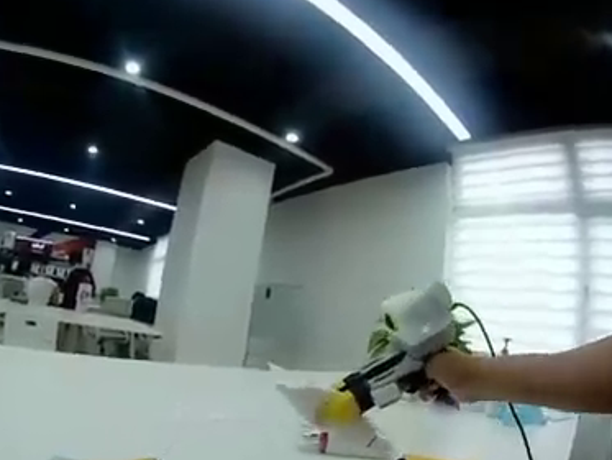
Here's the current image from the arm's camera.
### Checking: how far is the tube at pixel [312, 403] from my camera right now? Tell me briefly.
Somewhere near 0.34 meters.

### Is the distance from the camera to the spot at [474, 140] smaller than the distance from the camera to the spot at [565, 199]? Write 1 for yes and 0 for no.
0

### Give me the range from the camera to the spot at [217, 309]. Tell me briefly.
The camera is 2.93 meters from the spot at [217, 309].

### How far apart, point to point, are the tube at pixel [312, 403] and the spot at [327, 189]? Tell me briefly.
About 3.73 meters, straight-line.

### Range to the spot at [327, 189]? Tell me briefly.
Depth: 4.01 meters.

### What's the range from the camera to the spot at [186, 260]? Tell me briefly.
The spot at [186, 260] sits about 2.91 meters away.

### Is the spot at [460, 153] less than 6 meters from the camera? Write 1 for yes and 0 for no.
1

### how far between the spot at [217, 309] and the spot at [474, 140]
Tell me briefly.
About 2.80 meters.

